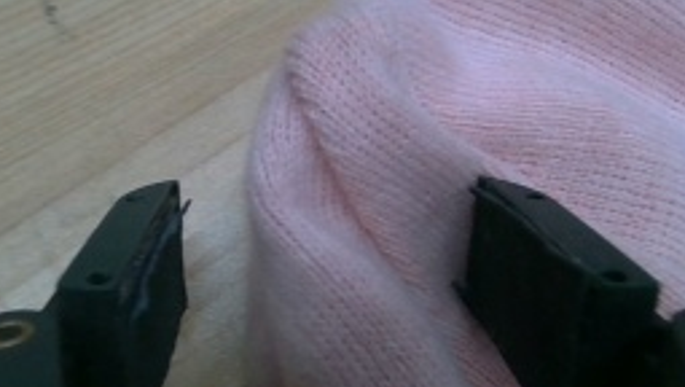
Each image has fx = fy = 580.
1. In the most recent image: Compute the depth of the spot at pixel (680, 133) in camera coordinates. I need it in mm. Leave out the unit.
122
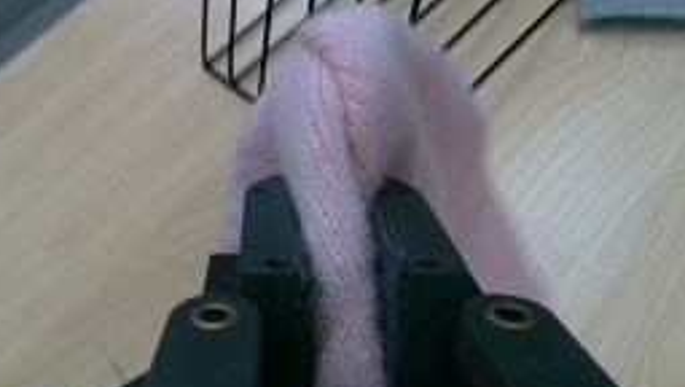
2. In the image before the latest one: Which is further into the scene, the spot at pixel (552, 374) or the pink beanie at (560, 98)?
pink beanie at (560, 98)
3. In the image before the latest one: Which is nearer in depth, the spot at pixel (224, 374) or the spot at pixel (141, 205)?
spot at pixel (141, 205)
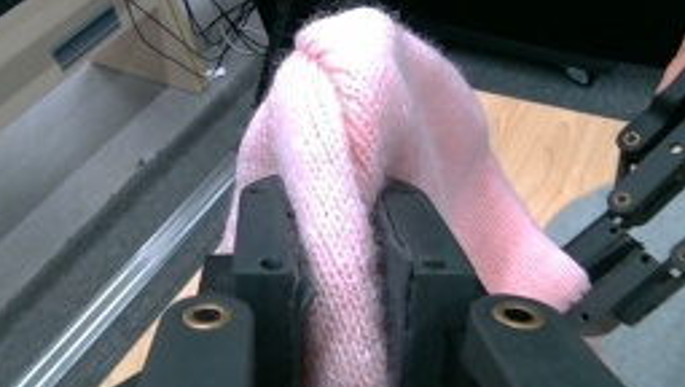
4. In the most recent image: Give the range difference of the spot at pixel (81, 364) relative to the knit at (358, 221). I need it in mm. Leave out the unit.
1104
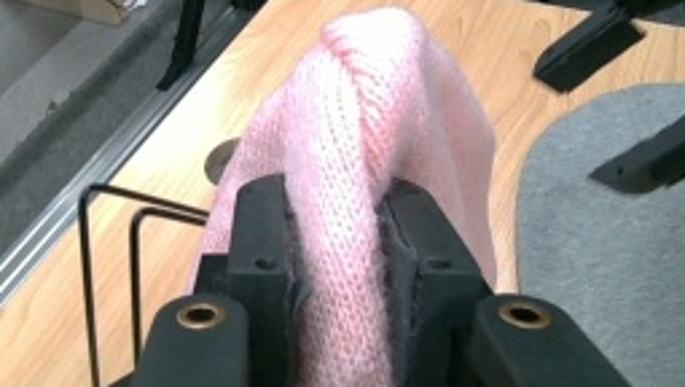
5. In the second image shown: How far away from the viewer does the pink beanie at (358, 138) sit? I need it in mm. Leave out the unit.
100
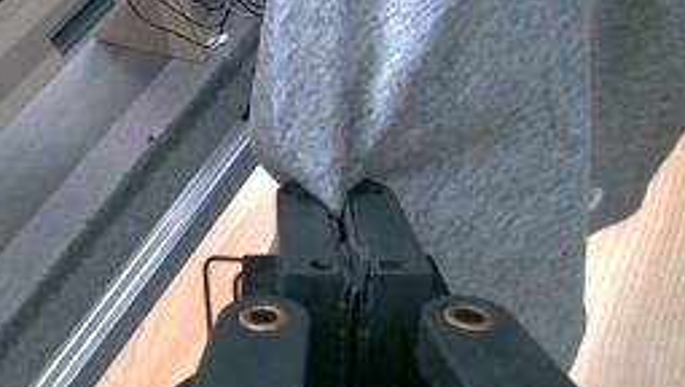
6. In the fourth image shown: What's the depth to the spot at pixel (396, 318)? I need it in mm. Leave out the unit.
87
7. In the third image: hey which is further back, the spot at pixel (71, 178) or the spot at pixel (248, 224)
spot at pixel (71, 178)
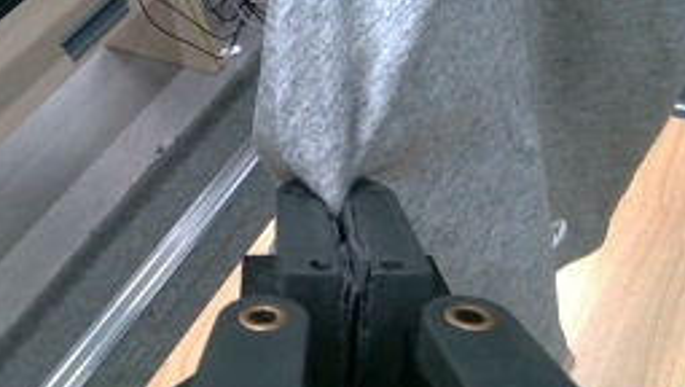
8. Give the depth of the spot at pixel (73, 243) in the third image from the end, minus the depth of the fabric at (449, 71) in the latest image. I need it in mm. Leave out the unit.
279
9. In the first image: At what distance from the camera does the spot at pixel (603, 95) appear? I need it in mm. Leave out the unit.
118
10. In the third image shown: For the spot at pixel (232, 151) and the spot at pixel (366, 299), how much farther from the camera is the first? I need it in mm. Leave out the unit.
1501
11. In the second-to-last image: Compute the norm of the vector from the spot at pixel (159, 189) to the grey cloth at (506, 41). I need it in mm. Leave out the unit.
1469
